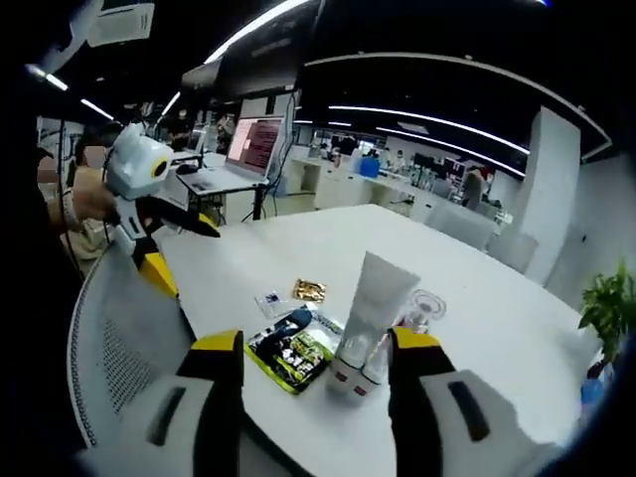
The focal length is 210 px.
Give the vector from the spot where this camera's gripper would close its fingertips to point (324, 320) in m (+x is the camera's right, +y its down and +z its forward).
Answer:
(0.005, 0.089, 0.219)

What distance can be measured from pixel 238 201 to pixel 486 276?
2.300 metres

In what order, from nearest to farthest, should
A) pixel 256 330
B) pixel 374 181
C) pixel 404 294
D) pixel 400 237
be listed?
pixel 404 294 → pixel 256 330 → pixel 400 237 → pixel 374 181

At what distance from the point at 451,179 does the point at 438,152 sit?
955 mm

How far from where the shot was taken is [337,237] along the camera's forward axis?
27.61 inches

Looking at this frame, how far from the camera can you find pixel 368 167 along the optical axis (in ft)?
9.435

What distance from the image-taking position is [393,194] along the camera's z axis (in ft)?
11.575

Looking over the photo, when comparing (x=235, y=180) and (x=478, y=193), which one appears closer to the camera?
(x=235, y=180)

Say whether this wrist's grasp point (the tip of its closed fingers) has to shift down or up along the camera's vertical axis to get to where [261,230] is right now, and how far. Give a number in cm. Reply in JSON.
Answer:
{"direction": "up", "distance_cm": 8.1}

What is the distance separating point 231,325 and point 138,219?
0.215 metres

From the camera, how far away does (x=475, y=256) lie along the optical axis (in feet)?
2.514

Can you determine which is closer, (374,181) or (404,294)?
(404,294)

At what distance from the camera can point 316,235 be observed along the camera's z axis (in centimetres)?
68.7

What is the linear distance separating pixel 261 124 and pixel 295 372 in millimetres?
776

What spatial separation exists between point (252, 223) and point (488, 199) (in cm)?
467.4

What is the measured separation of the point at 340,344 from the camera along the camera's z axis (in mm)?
214

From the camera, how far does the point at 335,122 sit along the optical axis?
5.016m

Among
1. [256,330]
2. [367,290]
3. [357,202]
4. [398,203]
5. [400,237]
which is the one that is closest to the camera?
[367,290]

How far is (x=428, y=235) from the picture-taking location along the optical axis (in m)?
0.906

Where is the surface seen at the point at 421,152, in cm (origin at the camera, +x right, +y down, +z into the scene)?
(265.9, -214.1, 443.0)

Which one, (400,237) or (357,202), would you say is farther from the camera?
(357,202)

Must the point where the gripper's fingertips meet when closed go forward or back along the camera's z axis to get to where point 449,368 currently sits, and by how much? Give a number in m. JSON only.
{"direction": "back", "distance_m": 0.070}

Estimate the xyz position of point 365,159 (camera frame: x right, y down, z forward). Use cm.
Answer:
(73.9, -116.7, 289.1)

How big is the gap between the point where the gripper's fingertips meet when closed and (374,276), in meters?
0.083

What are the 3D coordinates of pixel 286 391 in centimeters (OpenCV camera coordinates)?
(-3.7, 19.7, 21.5)

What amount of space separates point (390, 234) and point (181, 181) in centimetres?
83.5

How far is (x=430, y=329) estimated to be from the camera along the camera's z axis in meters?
0.349
